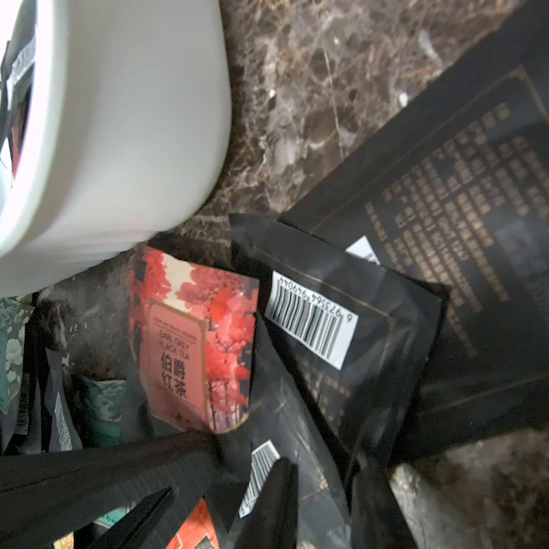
Input: left or right to line up w/ the white storage box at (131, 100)?
Output: My answer: left.
Input: Vertical misalignment, gripper frame, to the white storage box: how much and which way?
Output: Target offset 80mm up.
Input: How far away along the pointing direction is the white storage box from the gripper fingertips?
Output: Around 40mm forward.
